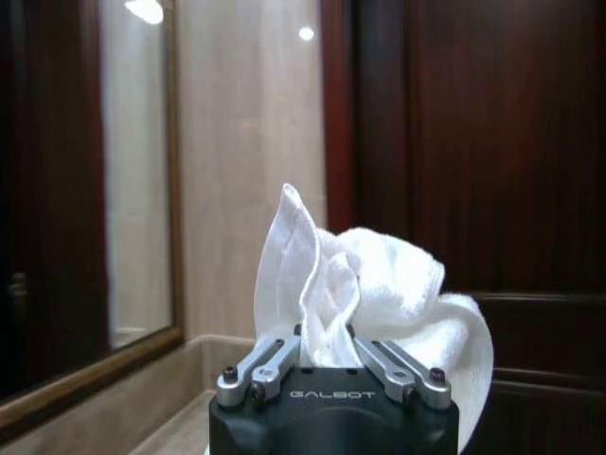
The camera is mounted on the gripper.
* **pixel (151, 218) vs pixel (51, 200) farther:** pixel (51, 200)
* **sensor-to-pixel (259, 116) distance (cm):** 86.0
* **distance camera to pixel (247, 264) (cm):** 87.0
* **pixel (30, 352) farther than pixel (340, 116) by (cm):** 49.5
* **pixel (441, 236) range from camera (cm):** 79.4
